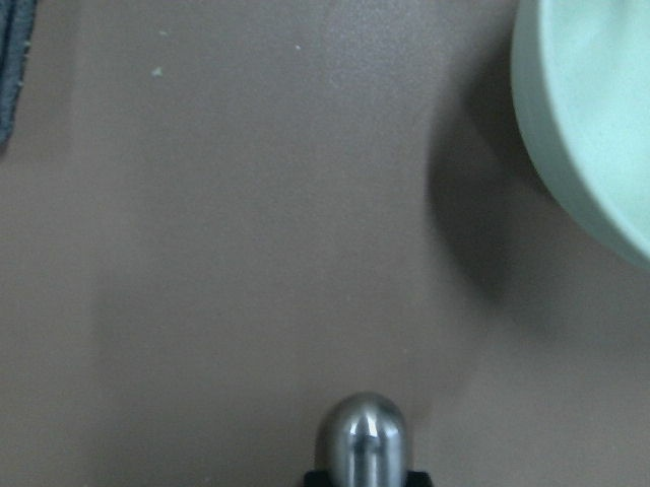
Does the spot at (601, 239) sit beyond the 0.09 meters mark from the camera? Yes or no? Yes.
